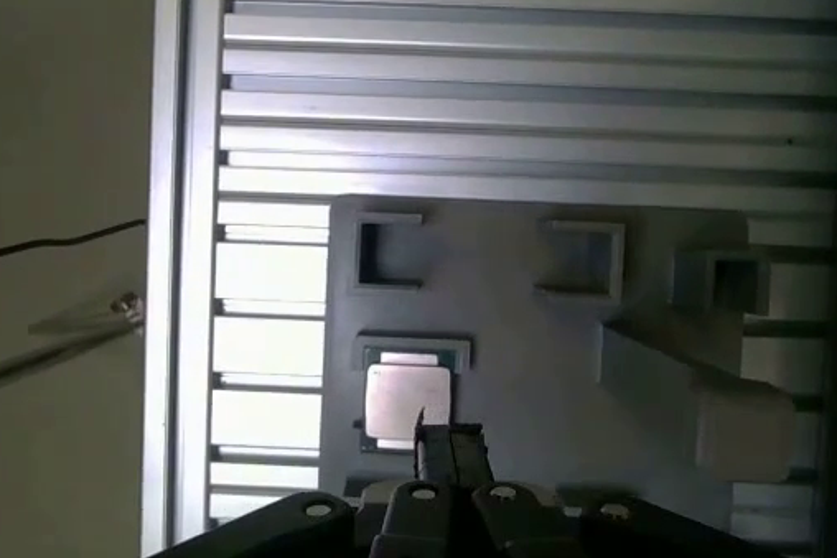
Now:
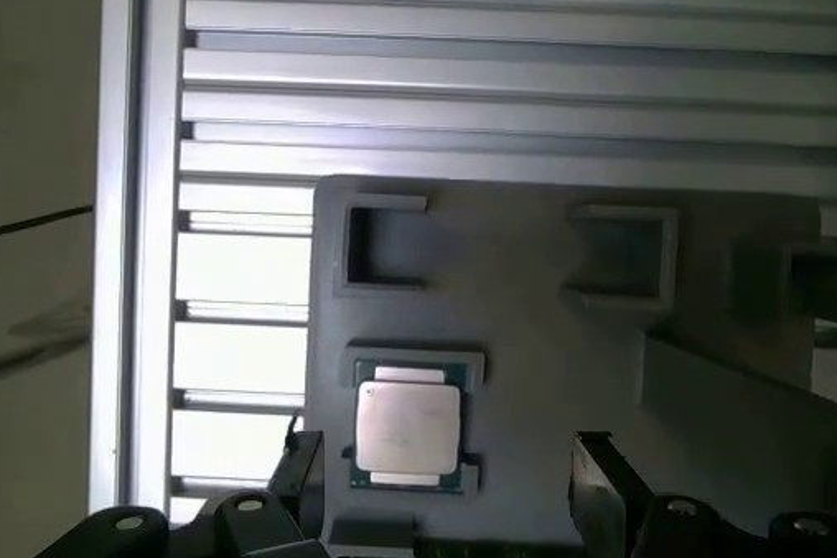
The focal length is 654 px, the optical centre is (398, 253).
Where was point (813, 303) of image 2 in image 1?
[738, 300]
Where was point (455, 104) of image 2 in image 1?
[447, 135]
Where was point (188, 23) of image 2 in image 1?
[225, 69]
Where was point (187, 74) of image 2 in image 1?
[224, 112]
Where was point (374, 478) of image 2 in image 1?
[380, 444]
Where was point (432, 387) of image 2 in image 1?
[428, 369]
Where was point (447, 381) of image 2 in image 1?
[440, 363]
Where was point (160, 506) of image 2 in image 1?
[202, 469]
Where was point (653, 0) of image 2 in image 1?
[611, 49]
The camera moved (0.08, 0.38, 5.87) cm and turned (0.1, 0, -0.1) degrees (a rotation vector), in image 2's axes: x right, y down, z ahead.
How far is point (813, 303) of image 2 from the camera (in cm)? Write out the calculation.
Same point in image 1: (738, 300)
Lens distortion: small
With the camera's turn undone = (738, 300) rotated by (-0.1, 0, 0.1) degrees = (738, 302)
Parallax in x = 738 − 813 = -75 px
Pixels from centre = 738 − 398 = 340 px
Depth = (focal length × move right − pixels from centre × move ahead) / parallax = (654 × 0.08 − 340 × 5.87) / (-75) = (52.32 − 1995.8) / (-75) = -1943.48 / (-75) = 25.9 cm
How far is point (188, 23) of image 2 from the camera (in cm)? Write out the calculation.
Same point in image 1: (225, 69)
Lens distortion: small
With the camera's turn undone = (225, 69) rotated by (-0.1, 0, 0.1) degrees = (225, 70)
Parallax in y = 70 − 23 = 47 px
Pixels from centre = 70 − 253 = -183 px
Depth = (focal length × move down − pixels from centre × move ahead) / parallax = (654 × 0.38 − (-183) × 5.87) / 47 = (248.52 − (-1074.21)) / 47 = 1322.73 / 47 = 28.1 cm
